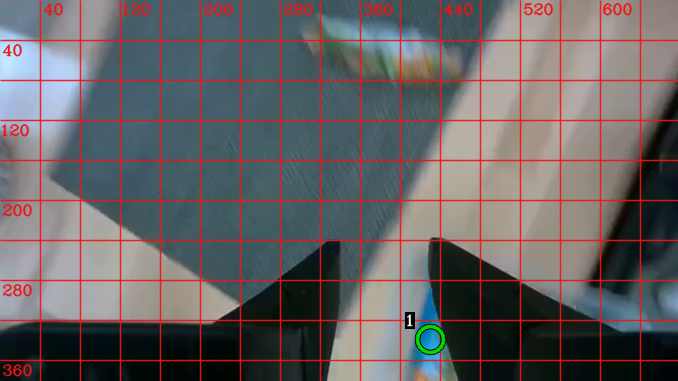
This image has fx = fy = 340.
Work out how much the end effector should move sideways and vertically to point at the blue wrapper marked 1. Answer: Right: 2.4 inches, then down: 5.9 inches
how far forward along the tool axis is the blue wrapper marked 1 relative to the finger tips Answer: 4.8 inches
